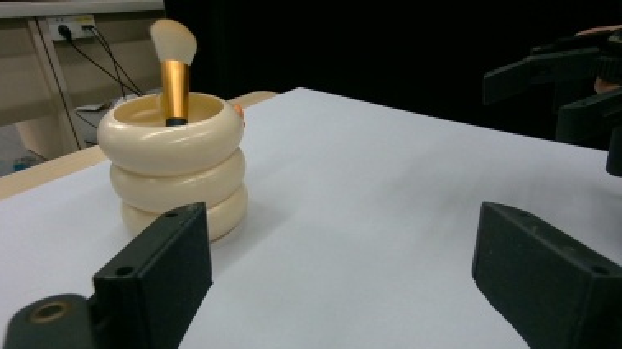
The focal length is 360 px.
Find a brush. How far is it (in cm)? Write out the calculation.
Location: (175, 40)
Edges: (170, 20), (187, 116)
Span in pixels = sqrt((187 - 170)**2 + (116 - 20)**2) = 97 px
Physical span ~ 7.6 cm
Distance = focal length * physical span / span in pixels = 360 * 7.6 / 97 = 28.2 cm
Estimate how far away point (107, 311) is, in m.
0.060
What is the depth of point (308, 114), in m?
0.561
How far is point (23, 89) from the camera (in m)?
1.338
